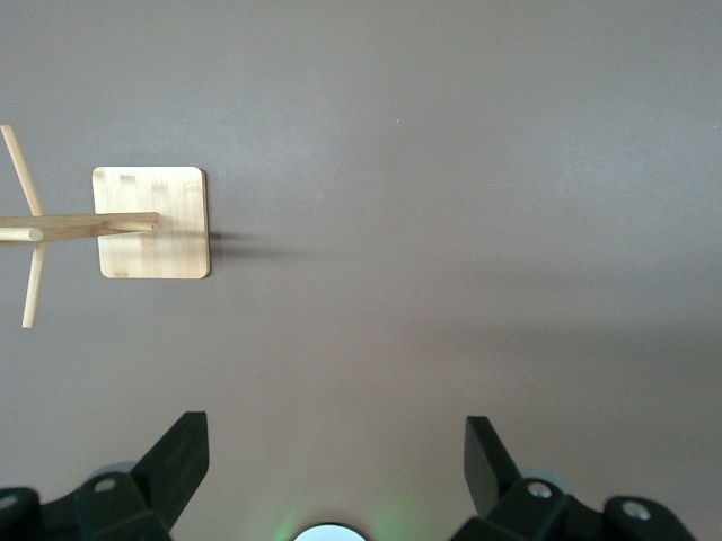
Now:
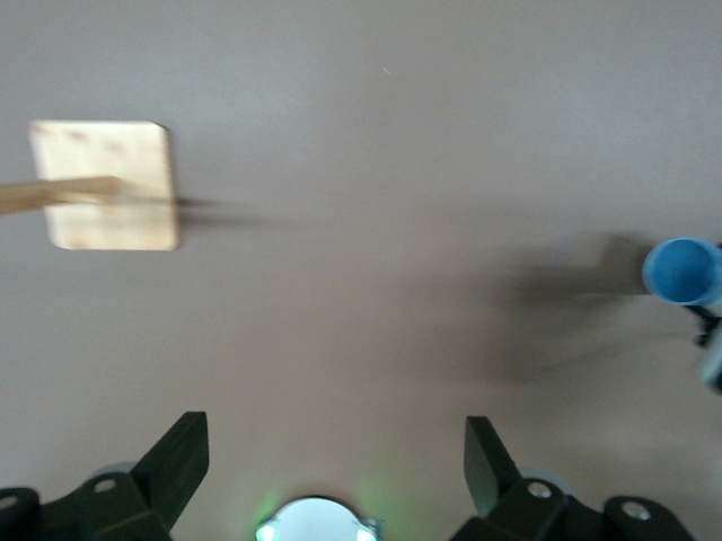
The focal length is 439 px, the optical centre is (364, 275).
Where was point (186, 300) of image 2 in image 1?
[214, 325]
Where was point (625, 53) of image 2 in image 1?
[608, 103]
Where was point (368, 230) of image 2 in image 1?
[381, 260]
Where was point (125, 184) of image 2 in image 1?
[166, 219]
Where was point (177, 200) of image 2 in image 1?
[210, 233]
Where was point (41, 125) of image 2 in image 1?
[99, 170]
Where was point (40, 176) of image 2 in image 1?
[95, 212]
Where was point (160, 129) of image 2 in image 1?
[199, 171]
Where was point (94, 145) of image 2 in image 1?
[142, 187]
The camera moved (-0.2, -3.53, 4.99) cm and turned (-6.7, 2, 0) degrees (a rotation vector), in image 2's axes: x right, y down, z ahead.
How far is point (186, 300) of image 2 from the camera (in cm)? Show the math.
Same point in image 1: (214, 325)
Lens distortion: small
With the camera's turn undone = (214, 325) rotated by (6.7, -2, 0) degrees = (198, 274)
Disparity in y = 274 - 300 = -26 px
Pixels from centre = 274 - 275 = -1 px
Depth = (focal length * move down - pixels from centre * move ahead) / disparity = (439 * (-3.53) - (-1) * 4.99) / (-26) = (-1549.67 - (-4.99)) / (-26) = -1544.68 / (-26) = 59.4 cm
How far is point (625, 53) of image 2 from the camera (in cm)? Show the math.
Same point in image 1: (608, 103)
Lens distortion: small
With the camera's turn undone = (608, 103) rotated by (6.7, -2, 0) degrees = (601, 45)
Disparity in x = 601 - 625 = -24 px
Pixels from centre = 601 - 364 = 237 px
Depth = (focal length * move right - pixels from centre * move ahead) / disparity = (439 * (-0.2) - 237 * 4.99) / (-24) = (-87.8 - 1182.63) / (-24) = -1270.43 / (-24) = 52.9 cm
